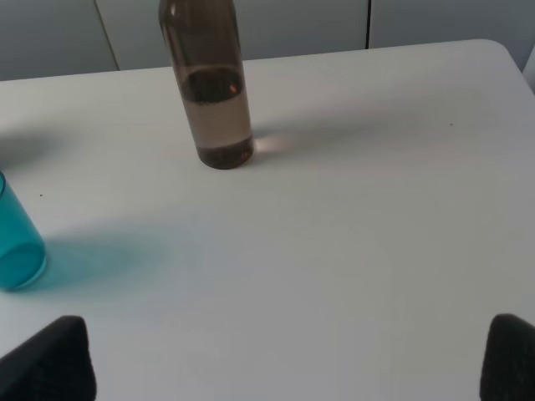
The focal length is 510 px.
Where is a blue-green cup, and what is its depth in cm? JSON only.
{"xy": [22, 261], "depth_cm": 41.5}
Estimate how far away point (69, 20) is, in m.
0.75
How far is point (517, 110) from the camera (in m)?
0.57
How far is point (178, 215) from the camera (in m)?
0.50
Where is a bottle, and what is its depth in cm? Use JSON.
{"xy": [205, 66], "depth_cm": 43.3}
